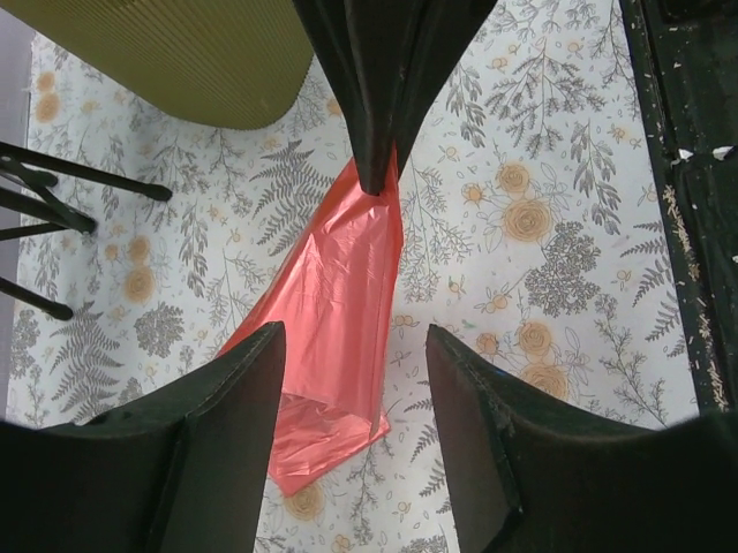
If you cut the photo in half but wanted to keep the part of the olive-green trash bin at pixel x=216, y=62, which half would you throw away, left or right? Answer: Right
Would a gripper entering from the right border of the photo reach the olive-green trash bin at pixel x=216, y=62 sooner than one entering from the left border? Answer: No
